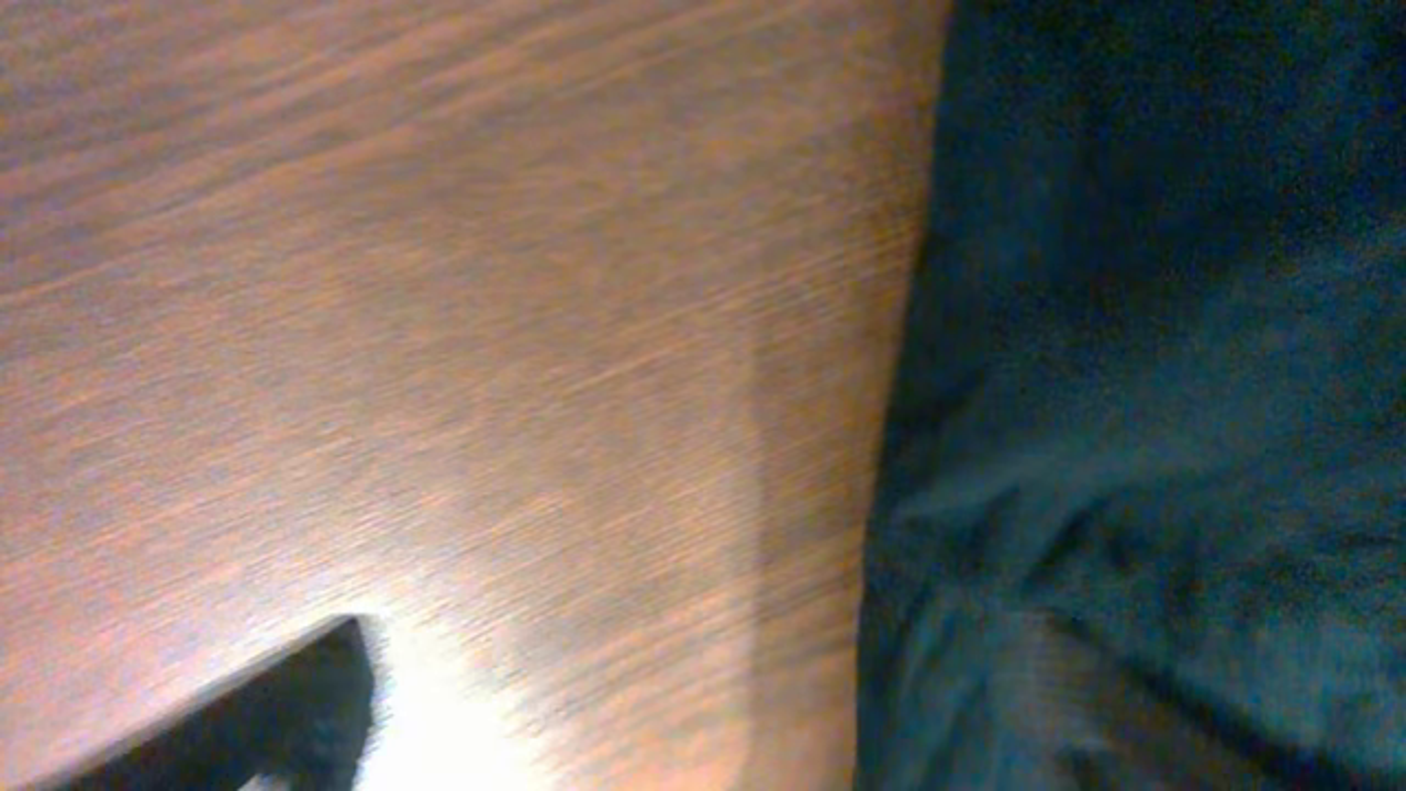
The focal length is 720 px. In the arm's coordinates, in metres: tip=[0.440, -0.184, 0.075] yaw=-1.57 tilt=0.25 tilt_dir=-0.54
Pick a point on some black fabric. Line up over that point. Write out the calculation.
Black fabric: at (1143, 396)
Where the gripper would land: (654, 437)
Offset right in the picture ≈ 0.123 m
Offset up in the picture ≈ 0.012 m
Picture right, in the arm's axes = (cos(yaw), sin(yaw)) = (cos(-1.57), sin(-1.57)) = (0.001, -1.000)
Picture up, in the arm's axes = (-sin(yaw), cos(yaw)) = (1.000, 0.001)
Move = offset right × picture right + offset up × picture up = 0.123 × (0.001, -1.000) + 0.012 × (1.000, 0.001) = (0.012, -0.123) m
Target = tip + move = (0.440, -0.184) + (0.012, -0.123) = (0.452, -0.307) m
Length of the move = √(0.012² + (-0.123)²) = 0.124 m
Lined up before moving (within 0.02 m)? 0.124 ≥ 0.02, so no
